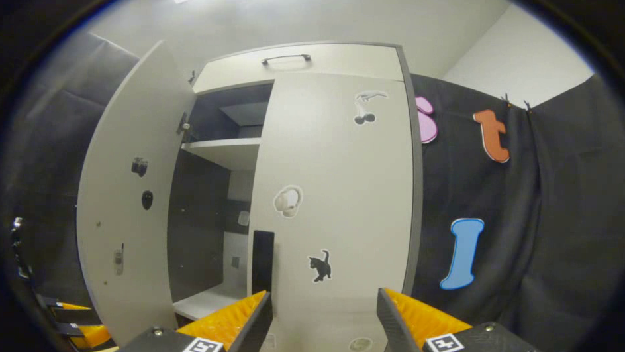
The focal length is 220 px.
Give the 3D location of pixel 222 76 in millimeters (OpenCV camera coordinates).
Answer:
(-231, -300, 466)

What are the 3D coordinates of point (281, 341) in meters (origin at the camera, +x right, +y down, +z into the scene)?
(-0.063, 0.337, 0.274)

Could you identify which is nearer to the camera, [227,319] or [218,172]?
[227,319]

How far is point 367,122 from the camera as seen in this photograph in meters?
0.367

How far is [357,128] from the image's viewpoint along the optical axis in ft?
1.196

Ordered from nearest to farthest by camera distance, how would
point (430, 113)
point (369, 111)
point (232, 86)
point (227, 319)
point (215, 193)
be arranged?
point (227, 319), point (369, 111), point (232, 86), point (215, 193), point (430, 113)

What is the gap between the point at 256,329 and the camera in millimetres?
91

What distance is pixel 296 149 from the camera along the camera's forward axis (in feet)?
1.189

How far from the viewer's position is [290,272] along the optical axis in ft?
1.012

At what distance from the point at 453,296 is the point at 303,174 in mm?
828

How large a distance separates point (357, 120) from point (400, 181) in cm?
14.3

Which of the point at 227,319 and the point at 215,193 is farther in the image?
the point at 215,193

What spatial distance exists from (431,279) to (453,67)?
213.2 cm

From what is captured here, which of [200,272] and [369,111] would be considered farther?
[200,272]

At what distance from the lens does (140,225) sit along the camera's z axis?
11.74 inches

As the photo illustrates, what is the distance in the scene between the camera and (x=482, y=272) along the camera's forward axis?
22.51 inches

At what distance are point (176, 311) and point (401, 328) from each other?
21.22 inches

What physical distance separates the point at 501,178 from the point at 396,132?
2.207 ft

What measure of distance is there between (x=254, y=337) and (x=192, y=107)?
1.820ft

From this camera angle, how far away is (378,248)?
30.8 centimetres

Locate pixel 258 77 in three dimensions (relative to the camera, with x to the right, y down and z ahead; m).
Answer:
(-0.126, -0.265, 0.441)

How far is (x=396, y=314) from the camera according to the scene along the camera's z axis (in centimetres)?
9.0

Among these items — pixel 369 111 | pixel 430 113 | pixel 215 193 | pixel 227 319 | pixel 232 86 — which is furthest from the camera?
pixel 430 113
